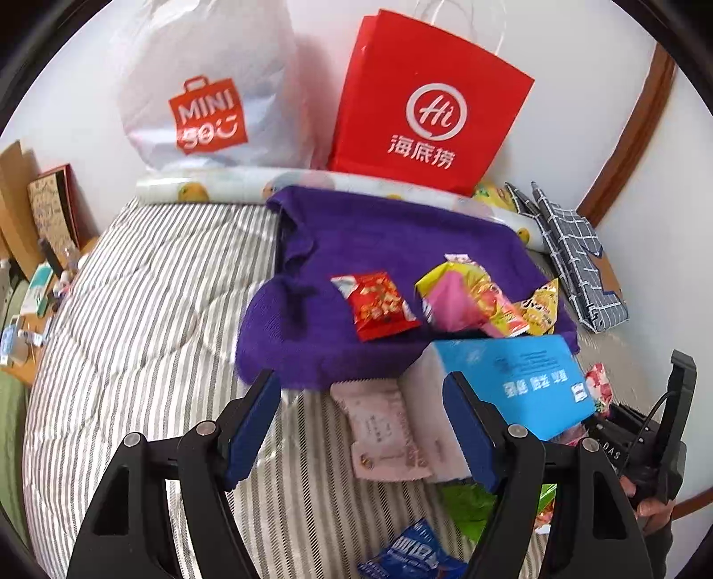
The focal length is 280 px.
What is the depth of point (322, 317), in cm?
22.1
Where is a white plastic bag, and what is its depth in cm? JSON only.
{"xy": [210, 89], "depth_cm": 19.0}
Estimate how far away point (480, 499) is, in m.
0.129
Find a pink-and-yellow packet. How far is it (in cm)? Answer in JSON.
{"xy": [464, 299], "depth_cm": 19.8}
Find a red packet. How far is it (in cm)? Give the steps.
Location: (379, 305)
Opposite edges: (363, 274), (391, 335)
Size in pixels = √((391 - 363)² + (335 - 274)²) = 67 px
Physical size ≈ 5.4 cm
Depth = focal length · physical size / size in pixels = 280 · 5.4 / 67 = 22.6 cm
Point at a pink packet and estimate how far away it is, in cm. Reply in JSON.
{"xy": [386, 428], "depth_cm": 15.8}
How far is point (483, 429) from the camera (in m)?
0.074
